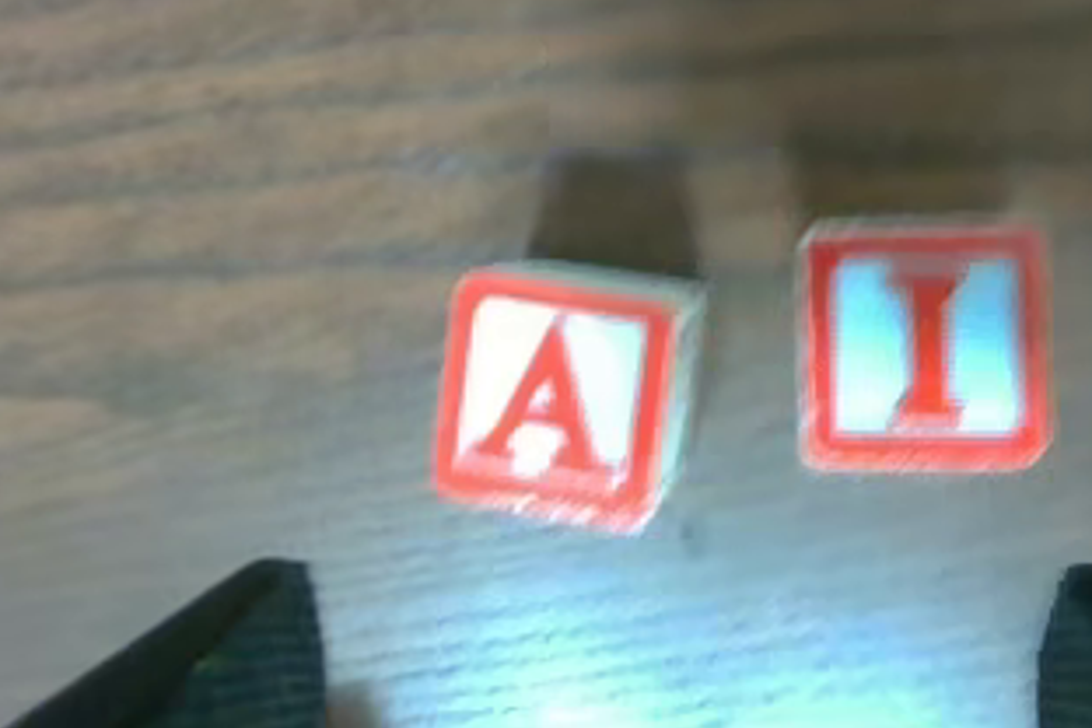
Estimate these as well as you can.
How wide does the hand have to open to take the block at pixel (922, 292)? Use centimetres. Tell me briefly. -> Roughly 3.0 centimeters.
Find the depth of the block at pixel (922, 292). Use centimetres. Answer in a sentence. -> The depth is 14.2 centimeters.
